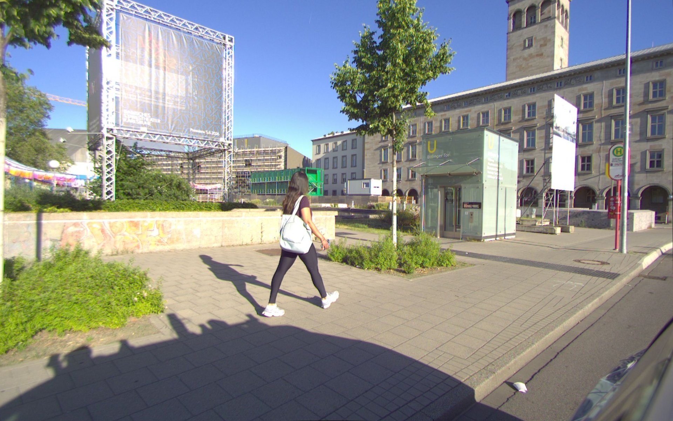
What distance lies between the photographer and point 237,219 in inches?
384

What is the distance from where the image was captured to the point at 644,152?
4334 centimetres

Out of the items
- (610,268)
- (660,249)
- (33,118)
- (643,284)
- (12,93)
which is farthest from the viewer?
(33,118)

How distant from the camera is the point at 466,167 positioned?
13.7 m

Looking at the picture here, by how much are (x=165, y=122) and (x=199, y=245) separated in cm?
788

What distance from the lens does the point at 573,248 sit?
11531 millimetres

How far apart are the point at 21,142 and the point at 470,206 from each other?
6944cm

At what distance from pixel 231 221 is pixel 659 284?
9.81m

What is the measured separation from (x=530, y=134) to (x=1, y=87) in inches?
2625

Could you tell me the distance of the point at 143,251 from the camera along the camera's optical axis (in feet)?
26.8

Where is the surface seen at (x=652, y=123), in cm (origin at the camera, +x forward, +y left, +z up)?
(4277, -3939, 985)

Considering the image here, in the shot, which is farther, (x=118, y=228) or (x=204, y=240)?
(x=204, y=240)

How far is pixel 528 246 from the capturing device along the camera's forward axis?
11498mm

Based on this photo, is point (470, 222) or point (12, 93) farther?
point (470, 222)

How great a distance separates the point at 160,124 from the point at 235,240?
774 centimetres

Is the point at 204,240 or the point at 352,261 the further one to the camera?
the point at 204,240

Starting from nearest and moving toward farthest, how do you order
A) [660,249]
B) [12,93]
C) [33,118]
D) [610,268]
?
[12,93], [610,268], [660,249], [33,118]

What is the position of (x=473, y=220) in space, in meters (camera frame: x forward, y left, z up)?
(13.54, -5.49, -0.52)

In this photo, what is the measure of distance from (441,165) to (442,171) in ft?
3.01

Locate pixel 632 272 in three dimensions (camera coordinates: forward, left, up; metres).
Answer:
(7.75, -6.69, -1.42)

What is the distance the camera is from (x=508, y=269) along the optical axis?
7.58m

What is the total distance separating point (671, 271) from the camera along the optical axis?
8.49 meters

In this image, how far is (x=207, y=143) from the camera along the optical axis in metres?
16.0
